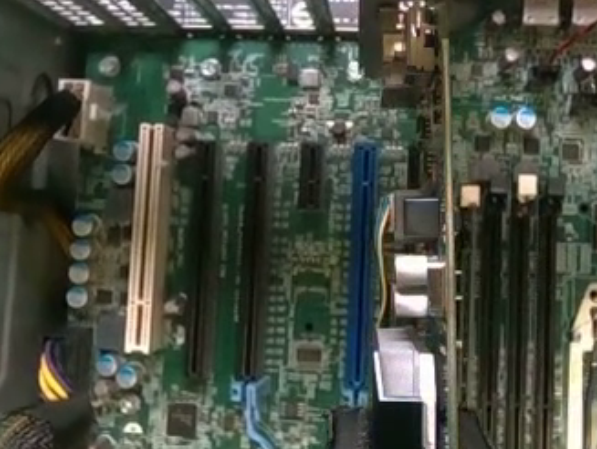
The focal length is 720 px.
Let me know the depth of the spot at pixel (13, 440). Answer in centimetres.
Maybe 21.7 cm.
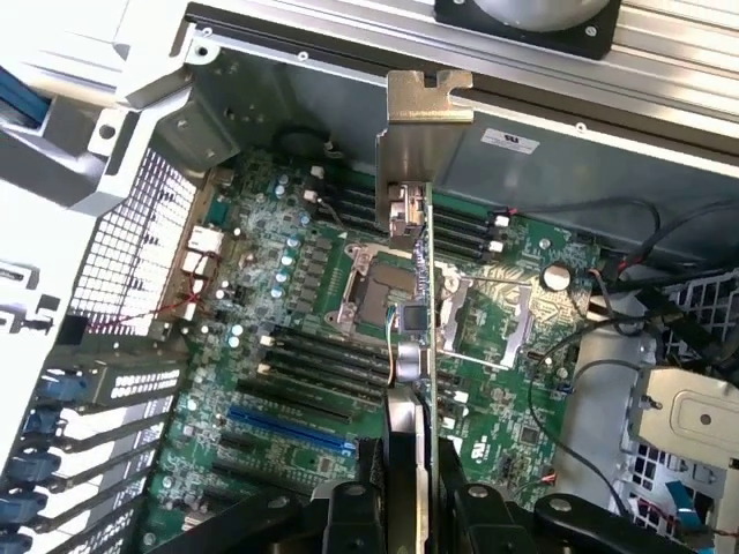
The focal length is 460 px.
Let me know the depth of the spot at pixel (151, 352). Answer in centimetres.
Maybe 31.6 cm.
